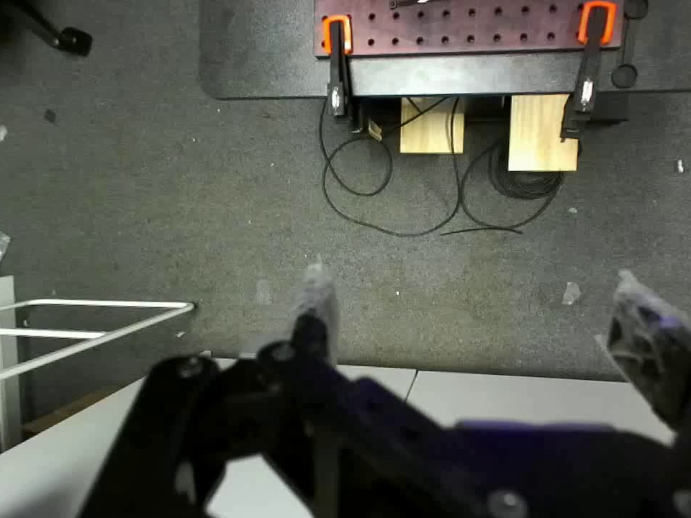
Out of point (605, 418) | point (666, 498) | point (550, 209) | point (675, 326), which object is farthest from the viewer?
point (550, 209)

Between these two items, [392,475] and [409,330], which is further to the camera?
[409,330]

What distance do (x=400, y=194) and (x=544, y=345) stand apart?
479 millimetres

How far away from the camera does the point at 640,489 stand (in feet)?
0.261

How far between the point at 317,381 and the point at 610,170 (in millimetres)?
1182

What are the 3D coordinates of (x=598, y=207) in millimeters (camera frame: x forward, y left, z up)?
(1126, -548, 112)

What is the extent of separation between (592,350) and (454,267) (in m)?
0.353

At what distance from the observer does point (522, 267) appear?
1180 mm

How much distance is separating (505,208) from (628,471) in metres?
1.149

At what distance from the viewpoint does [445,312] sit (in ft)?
4.056

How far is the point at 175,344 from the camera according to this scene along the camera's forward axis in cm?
146.5

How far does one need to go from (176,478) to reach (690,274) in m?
1.253

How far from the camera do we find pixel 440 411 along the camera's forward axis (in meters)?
0.874

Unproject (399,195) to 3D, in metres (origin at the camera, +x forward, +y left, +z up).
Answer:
(1.245, -0.127, 0.151)

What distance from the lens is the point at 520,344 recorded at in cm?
119.7

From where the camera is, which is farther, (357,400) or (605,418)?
(605,418)

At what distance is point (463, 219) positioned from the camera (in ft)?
3.961

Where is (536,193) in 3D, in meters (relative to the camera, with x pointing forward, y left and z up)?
(1.158, -0.424, 0.145)

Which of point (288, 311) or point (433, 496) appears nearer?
point (433, 496)

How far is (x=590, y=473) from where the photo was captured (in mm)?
84

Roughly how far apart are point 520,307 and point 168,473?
1.189m

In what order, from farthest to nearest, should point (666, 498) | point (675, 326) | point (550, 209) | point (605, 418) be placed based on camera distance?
point (550, 209) > point (605, 418) > point (675, 326) > point (666, 498)

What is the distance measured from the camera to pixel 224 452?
0.113 meters
